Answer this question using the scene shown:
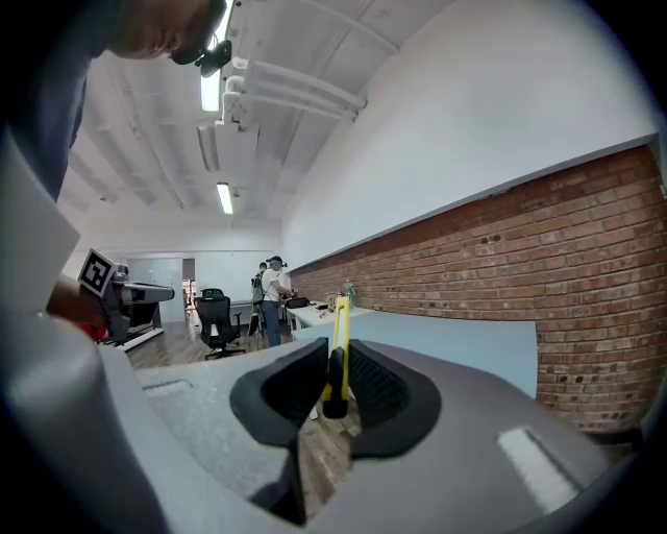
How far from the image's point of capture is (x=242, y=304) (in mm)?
3522

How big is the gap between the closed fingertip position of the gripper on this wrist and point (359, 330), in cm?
93.0

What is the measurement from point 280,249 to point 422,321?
13.273 feet

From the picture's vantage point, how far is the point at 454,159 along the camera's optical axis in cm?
62.9

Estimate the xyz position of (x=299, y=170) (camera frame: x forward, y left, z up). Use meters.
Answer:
(2.487, 0.629, 1.648)

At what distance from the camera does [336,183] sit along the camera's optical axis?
169.5 centimetres

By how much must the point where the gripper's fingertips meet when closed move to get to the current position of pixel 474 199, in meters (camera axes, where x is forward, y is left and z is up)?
(0.531, -0.732, 0.396)

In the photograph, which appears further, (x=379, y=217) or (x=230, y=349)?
(x=230, y=349)

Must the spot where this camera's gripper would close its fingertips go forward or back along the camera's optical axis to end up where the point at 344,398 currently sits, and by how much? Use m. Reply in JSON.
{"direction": "back", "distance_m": 0.018}

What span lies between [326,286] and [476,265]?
188.3 centimetres

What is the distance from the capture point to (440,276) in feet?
2.966

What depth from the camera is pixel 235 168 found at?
1.821m

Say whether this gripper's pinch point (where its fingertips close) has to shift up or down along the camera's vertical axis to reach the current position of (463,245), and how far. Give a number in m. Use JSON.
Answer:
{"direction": "up", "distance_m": 0.167}

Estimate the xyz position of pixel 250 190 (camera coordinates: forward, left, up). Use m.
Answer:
(2.852, 1.746, 1.537)

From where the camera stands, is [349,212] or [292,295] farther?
[292,295]

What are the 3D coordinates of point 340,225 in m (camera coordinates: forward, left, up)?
(1.668, -0.047, 0.423)

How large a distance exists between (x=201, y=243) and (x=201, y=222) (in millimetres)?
560

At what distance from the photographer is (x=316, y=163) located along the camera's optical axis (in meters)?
2.180

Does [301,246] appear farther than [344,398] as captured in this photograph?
Yes

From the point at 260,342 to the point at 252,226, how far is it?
2.982 metres

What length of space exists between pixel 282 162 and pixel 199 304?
244.2 cm

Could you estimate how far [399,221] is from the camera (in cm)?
100.8

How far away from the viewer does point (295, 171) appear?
2.495 metres

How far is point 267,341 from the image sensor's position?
2617 mm

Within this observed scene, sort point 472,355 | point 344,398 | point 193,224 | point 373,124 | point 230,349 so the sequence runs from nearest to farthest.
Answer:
point 344,398 < point 472,355 < point 373,124 < point 230,349 < point 193,224

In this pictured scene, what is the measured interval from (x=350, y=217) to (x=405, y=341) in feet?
3.865

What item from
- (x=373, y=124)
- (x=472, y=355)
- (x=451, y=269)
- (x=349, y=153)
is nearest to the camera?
(x=472, y=355)
